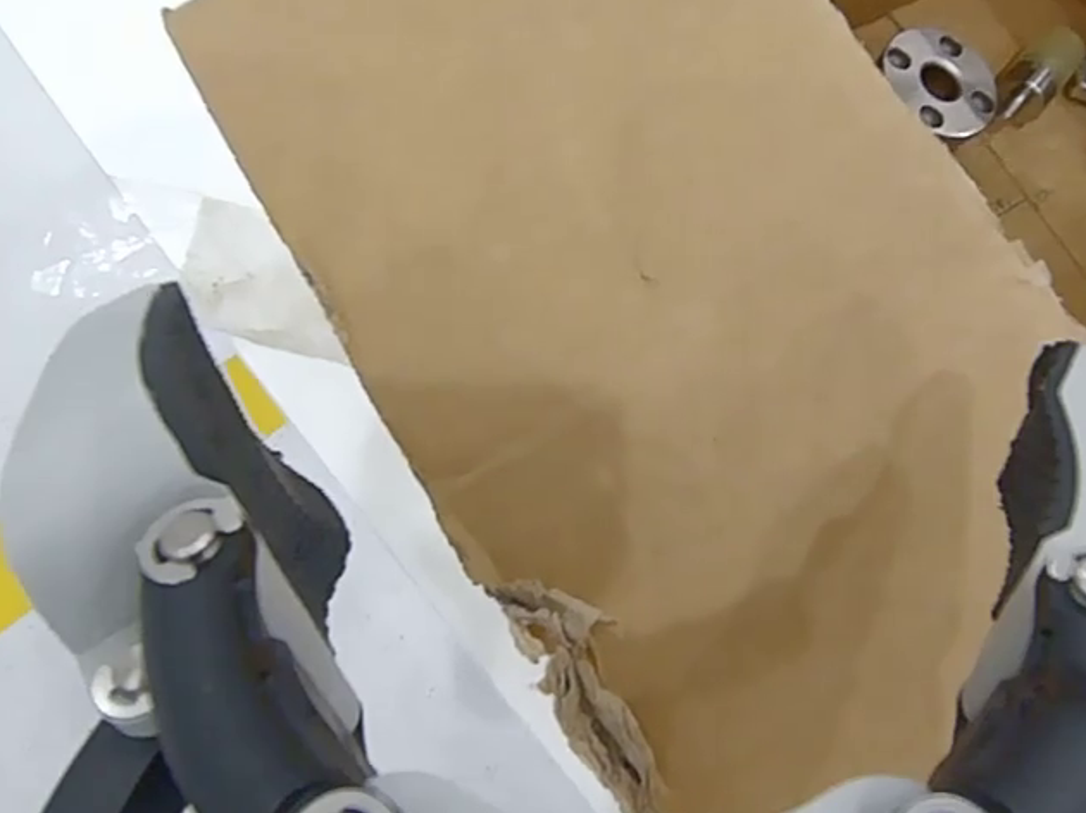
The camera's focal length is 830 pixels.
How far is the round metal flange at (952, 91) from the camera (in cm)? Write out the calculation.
Actual size: about 5.4 cm
Edges: (900, 33), (984, 126)
Size in pixels = sqrt((984 - 900)^2 + (126 - 33)^2) = 125 px
Distance = focal length * actual size / size in pixels = 830 * 5.4 / 125 = 35.9 cm
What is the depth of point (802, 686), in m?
0.137
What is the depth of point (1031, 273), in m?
0.158
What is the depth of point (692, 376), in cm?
14.9
